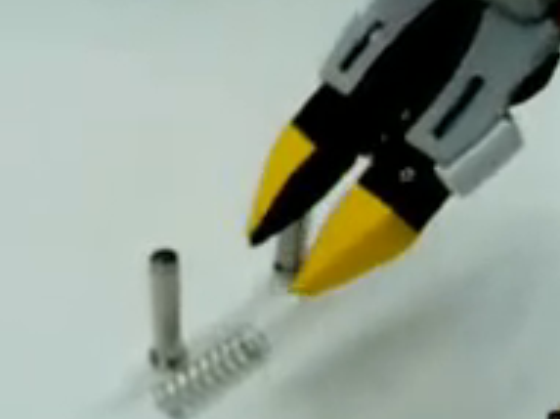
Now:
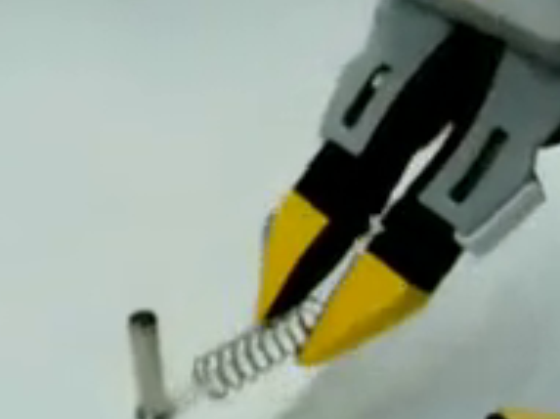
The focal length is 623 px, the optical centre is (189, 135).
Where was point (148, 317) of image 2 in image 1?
[168, 256]
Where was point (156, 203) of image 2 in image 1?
[175, 161]
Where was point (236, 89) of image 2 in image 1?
[256, 59]
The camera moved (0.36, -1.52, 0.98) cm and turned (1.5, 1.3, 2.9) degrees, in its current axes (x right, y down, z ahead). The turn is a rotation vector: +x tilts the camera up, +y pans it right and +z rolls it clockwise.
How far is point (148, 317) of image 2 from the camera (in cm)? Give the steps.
In image 1: (168, 256)
Lens distortion: too large to triangulate
Estimated depth ≈ 22.3 cm
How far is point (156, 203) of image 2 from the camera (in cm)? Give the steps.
In image 1: (175, 161)
Lens distortion: small
Without the rotation = (175, 161) rotated by (-1.5, -1.3, -2.9) degrees = (163, 178)
Shift in y = 178 - 203 = -25 px
Pixels from centre = 178 - 135 = 43 px
Depth = (focal length * move down - pixels from centre * move ahead) / shift = (623 * (-1.52) - 43 * 0.98) / (-25) = (-946.96 - 42.14) / (-25) = -989.1 / (-25) = 39.6 cm
